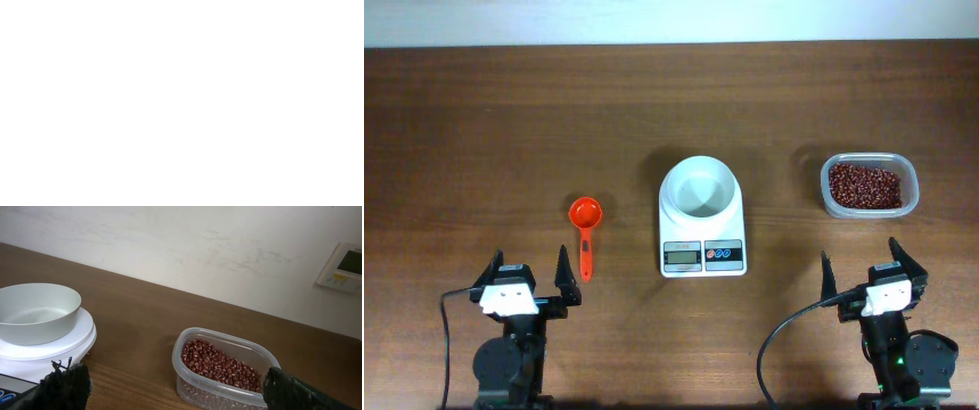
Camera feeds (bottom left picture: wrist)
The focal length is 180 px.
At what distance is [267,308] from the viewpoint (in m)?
0.631

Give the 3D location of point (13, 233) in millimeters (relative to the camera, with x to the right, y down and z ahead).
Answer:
(-592, -261, 649)

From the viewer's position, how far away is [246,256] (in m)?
0.565

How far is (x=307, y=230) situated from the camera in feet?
1.674

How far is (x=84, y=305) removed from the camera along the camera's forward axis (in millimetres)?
433

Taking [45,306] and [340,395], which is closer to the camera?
[45,306]

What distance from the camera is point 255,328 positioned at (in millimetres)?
523

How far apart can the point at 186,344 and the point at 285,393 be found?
0.708ft

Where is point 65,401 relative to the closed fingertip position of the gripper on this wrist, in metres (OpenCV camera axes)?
(-0.048, 0.005, -0.018)

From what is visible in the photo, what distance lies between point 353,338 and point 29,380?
870 mm

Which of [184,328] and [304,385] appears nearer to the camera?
[304,385]

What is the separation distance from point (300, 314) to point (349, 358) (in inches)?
7.06

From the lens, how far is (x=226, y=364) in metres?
0.286

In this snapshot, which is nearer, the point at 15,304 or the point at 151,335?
the point at 15,304

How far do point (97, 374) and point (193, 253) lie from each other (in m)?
0.442

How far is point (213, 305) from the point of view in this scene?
1.934 ft

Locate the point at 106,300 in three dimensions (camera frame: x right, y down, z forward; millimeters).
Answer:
(-187, -18, 472)

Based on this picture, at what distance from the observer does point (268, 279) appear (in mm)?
586

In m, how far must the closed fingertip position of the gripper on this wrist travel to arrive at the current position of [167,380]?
0.224

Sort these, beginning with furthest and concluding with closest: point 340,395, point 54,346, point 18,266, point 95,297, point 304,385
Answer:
point 18,266
point 95,297
point 340,395
point 54,346
point 304,385

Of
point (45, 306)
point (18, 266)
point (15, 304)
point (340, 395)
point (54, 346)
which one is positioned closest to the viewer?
point (54, 346)

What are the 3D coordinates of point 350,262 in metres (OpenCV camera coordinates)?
(0.499, -0.129, 0.530)

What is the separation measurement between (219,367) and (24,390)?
0.822 feet

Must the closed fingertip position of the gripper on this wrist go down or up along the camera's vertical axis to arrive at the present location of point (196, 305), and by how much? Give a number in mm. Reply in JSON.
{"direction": "up", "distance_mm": 43}

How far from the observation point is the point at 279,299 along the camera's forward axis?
2.001 ft

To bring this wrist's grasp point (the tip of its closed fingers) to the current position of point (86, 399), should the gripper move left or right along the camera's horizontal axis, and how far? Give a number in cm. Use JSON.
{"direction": "left", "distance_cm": 4.7}

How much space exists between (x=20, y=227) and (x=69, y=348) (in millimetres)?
631
